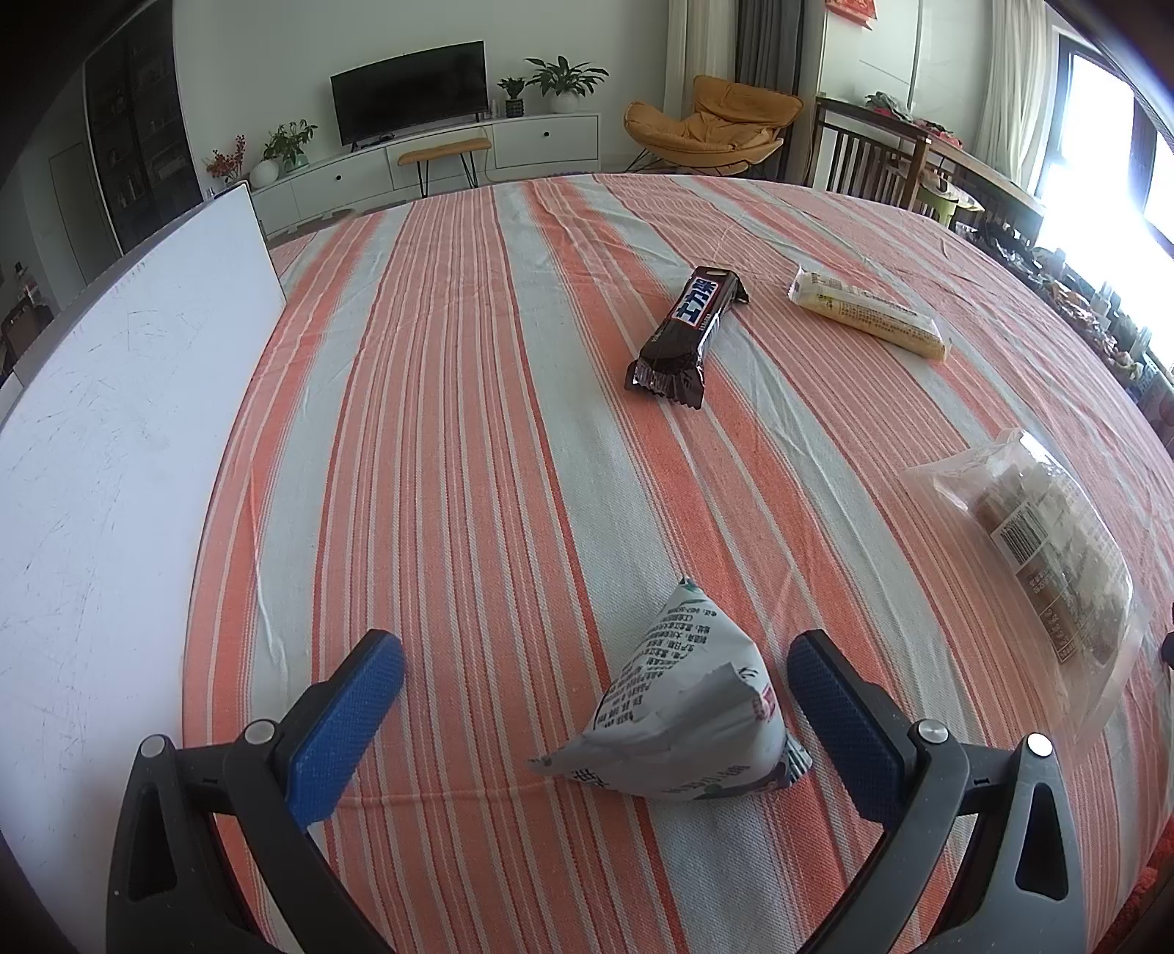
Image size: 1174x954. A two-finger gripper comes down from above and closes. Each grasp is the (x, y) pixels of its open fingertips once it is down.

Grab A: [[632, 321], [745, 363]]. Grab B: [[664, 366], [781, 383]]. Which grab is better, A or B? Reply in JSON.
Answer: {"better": "A", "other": "finger_hits_object"}

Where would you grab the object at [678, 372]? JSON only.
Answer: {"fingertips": [[649, 318], [738, 344]]}

